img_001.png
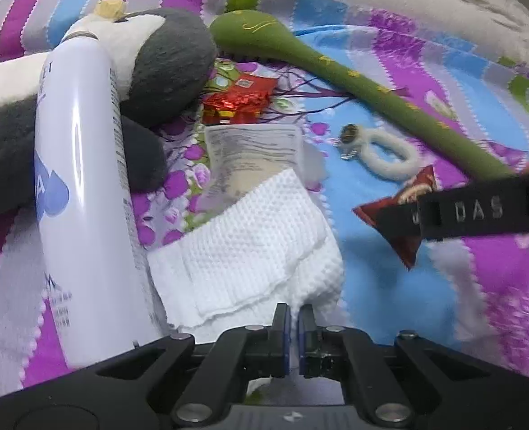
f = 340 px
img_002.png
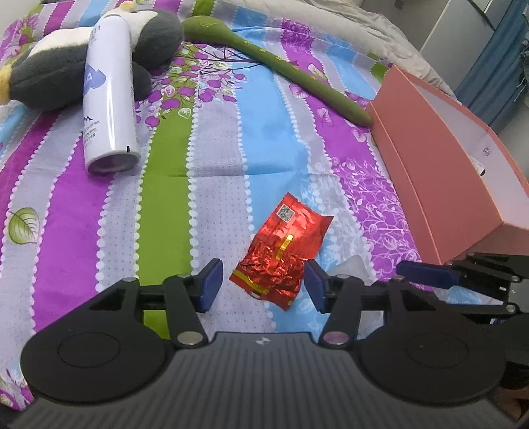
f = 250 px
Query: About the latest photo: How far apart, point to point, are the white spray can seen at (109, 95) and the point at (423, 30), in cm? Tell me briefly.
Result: That's roughly 217.1 cm.
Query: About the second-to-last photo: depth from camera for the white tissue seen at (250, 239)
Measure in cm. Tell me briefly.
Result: I'd estimate 17.6 cm.
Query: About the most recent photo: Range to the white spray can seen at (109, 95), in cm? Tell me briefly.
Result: Its depth is about 18.9 cm.
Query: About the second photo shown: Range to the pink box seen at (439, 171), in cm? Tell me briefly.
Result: Somewhere near 22.8 cm.
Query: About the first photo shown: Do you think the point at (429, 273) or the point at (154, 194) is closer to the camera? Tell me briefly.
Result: Should be the point at (429, 273).
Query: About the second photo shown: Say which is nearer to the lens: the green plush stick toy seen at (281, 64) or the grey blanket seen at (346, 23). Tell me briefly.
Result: The green plush stick toy is closer to the camera.
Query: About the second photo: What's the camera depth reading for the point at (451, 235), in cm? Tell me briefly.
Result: Depth: 20.4 cm.
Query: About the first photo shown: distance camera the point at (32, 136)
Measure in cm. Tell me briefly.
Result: I'd say 18.7 cm.
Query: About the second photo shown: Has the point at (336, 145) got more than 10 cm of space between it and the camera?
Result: yes
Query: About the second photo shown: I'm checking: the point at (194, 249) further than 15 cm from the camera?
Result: yes
